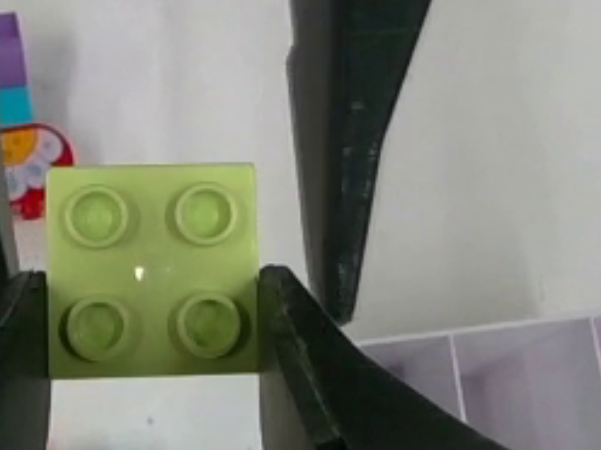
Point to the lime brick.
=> [151, 264]
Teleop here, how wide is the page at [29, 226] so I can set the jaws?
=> There isn't a page in this view.
